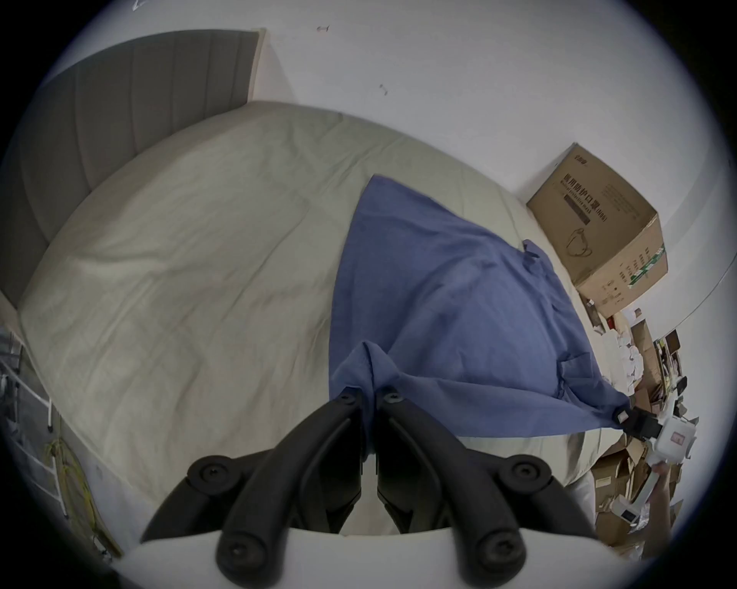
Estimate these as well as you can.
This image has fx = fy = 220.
Q: Let me know the depth of point 508,255.
A: approximately 40.2 cm
Q: Report the depth value at point 259,333.
A: approximately 18.6 cm
Q: Give me the range from the camera to point 291,330.
A: approximately 19.9 cm
Q: Now find how far point 291,330 is from point 259,333.
A: approximately 3.1 cm
